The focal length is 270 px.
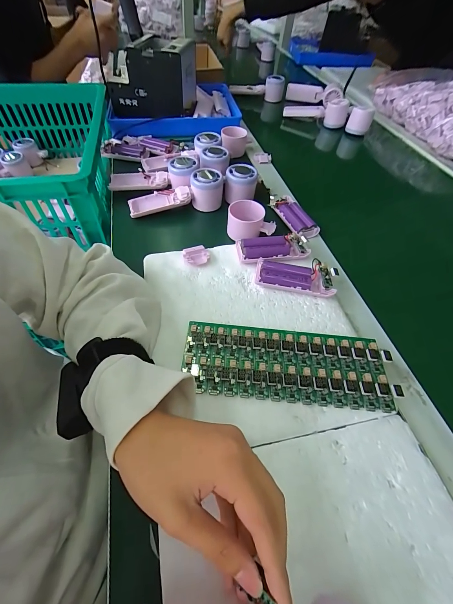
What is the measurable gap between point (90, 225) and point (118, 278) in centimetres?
26.7

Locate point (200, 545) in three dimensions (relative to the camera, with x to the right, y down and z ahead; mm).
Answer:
(-17, 152, 173)

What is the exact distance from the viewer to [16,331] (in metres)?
0.245

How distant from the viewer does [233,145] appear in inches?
22.53

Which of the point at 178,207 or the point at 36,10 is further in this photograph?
the point at 36,10

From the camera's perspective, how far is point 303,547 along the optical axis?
0.723 ft

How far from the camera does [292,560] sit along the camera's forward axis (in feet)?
0.705

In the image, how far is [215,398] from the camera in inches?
11.04

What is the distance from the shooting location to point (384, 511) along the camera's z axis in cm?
23.9

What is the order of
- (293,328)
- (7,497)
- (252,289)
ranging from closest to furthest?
1. (7,497)
2. (293,328)
3. (252,289)

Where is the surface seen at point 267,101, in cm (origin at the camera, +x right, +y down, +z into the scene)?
(12.4, -61.8, 81.4)

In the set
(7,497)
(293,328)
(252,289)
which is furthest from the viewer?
(252,289)

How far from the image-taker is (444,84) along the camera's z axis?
0.643 meters

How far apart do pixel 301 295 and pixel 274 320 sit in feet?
0.195

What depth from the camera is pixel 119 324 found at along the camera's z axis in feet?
0.853

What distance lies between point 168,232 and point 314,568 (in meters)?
0.458

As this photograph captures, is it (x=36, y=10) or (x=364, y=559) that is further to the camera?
(x=36, y=10)

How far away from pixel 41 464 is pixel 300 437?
0.251m

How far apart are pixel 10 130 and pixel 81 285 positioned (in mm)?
704

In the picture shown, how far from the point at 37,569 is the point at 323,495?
0.819 feet

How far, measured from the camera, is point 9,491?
216 millimetres

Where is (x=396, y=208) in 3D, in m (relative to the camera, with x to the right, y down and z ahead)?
(0.492, -0.274, 0.796)

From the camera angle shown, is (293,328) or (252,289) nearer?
(293,328)
